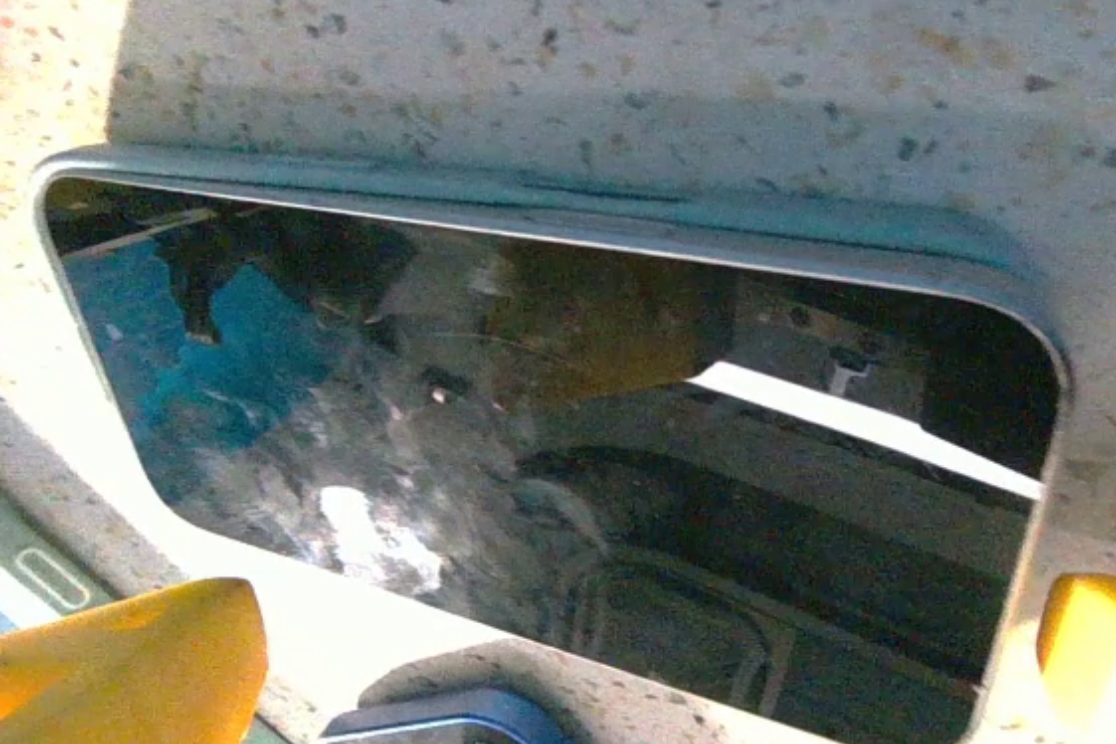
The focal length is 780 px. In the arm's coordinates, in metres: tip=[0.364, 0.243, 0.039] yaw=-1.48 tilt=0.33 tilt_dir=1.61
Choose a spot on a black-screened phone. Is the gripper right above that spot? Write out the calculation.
Black-screened phone: at (559, 462)
Where the gripper would land: (682, 545)
Offset right in the image ~ -0.017 m
Offset up in the image ~ 0.010 m
Image right, in the arm's axes = (cos(yaw), sin(yaw)) = (cos(-1.48), sin(-1.48)) = (0.091, -0.996)
Image up, in the arm's axes = (-sin(yaw), cos(yaw)) = (0.996, 0.091)
Move = offset right * image right + offset up * image up = -0.017 * (0.091, -0.996) + 0.010 * (0.996, 0.091) = (0.008, 0.018) m
Target = tip + move = (0.364, 0.243) + (0.008, 0.018) = (0.372, 0.261) m
Length of the move = sqrt(0.008**2 + 0.018**2) = 0.01970 m
Lined up (within 0.02 m)? 0.01970 < 0.02, so yes
